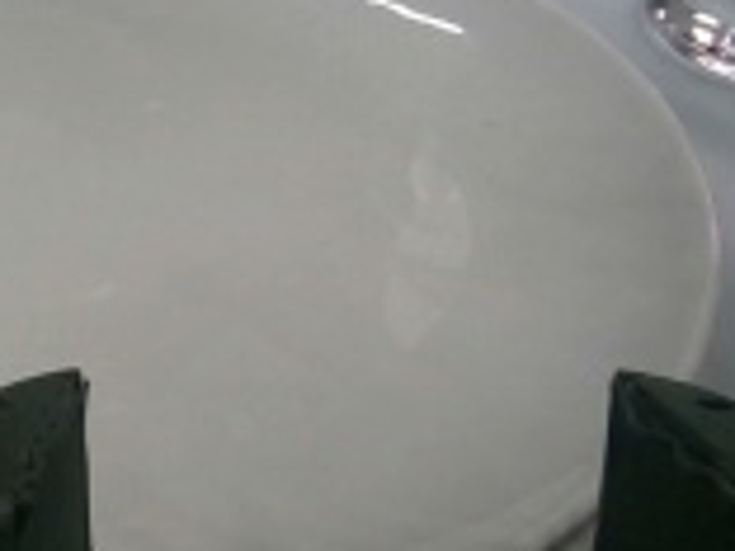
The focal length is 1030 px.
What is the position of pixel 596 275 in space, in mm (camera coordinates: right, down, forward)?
(37, 0, 172)

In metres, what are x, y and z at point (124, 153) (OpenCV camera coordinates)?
(-0.048, -0.024, 0.201)

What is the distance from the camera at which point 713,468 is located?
0.266 feet

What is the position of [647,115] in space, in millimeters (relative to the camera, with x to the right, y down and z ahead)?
(49, -28, 192)

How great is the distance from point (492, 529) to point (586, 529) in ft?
0.052

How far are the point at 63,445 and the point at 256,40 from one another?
16.0 centimetres

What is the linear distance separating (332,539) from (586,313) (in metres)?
0.058

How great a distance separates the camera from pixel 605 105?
0.198m

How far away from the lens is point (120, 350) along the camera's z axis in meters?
0.162

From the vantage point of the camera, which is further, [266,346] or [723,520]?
[266,346]

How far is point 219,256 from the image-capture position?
7.11 inches

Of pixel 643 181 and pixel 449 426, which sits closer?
pixel 449 426

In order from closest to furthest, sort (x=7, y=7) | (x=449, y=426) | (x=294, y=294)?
(x=449, y=426)
(x=294, y=294)
(x=7, y=7)

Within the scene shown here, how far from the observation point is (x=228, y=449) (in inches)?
5.85

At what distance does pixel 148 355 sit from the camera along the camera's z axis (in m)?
0.162

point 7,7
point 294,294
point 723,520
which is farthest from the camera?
point 7,7

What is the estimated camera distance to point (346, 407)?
15.6cm

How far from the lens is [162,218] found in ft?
0.615

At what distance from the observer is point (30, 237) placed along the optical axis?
18.0cm

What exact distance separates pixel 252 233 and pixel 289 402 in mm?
41

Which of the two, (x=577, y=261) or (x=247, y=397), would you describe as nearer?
(x=247, y=397)

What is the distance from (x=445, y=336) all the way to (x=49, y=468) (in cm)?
9.8
